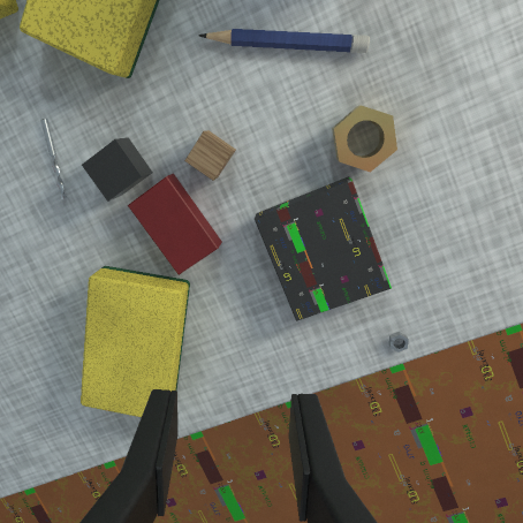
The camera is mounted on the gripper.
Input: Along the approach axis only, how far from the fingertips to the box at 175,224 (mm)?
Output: about 252 mm
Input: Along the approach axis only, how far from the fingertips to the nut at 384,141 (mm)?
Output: about 247 mm
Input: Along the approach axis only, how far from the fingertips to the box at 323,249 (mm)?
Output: about 238 mm
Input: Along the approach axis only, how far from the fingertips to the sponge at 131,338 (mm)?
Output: about 239 mm
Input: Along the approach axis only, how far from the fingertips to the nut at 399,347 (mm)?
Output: about 245 mm
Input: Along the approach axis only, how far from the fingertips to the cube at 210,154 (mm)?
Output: about 253 mm
